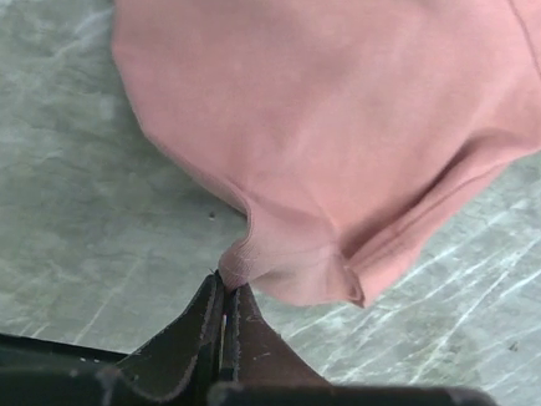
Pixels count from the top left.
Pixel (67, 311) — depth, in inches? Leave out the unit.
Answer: 7.6
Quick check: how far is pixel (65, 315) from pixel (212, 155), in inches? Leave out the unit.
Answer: 3.5
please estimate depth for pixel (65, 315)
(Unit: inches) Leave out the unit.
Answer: 7.6
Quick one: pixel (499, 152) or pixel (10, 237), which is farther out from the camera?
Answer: pixel (499, 152)
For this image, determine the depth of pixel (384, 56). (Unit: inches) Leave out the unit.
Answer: 7.2
